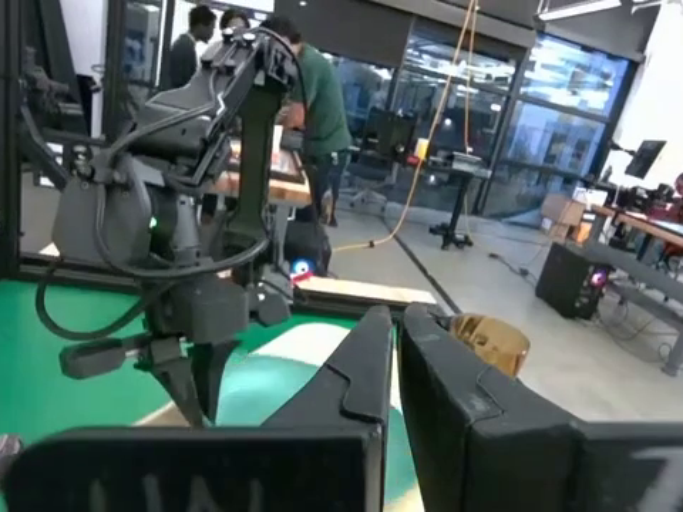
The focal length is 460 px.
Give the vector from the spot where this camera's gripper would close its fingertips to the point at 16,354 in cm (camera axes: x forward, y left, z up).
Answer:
(43.8, 39.0, -9.7)

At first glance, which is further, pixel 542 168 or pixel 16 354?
pixel 542 168

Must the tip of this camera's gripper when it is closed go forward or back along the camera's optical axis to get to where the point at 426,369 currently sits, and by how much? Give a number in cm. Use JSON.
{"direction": "back", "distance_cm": 3.2}

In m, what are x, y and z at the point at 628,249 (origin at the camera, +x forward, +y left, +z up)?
(3.542, -2.258, 0.051)

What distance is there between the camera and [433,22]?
4165mm

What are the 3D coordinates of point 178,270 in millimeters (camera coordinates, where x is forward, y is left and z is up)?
(347, 120, -11)

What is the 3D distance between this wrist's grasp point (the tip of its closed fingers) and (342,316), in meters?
0.695

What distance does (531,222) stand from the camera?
521.0 cm

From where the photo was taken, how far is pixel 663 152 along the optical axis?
12.388 ft

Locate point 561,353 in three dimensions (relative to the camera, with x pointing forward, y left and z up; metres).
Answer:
(2.691, -1.303, -0.576)

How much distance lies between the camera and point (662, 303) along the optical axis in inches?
121.59

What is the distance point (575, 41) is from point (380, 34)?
2073 mm

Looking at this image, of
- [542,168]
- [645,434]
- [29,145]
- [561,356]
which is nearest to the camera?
[645,434]

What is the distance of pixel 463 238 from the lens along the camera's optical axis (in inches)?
169.01

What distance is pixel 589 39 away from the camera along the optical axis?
179.71 inches

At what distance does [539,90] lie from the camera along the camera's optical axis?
4.685 meters

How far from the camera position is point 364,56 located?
416.2 cm

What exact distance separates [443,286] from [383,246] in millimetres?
724

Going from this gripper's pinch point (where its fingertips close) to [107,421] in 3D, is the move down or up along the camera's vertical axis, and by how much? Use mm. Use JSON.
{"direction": "down", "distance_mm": 151}

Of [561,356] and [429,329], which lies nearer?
[429,329]

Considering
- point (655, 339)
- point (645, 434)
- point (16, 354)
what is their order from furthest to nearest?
point (655, 339), point (16, 354), point (645, 434)

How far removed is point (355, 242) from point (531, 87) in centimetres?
260.8

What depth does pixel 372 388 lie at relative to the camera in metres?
0.067

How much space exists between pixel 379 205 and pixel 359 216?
0.223m

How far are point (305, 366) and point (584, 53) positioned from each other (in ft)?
17.226

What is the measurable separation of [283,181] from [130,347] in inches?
51.54

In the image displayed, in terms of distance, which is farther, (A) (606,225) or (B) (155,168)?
(A) (606,225)
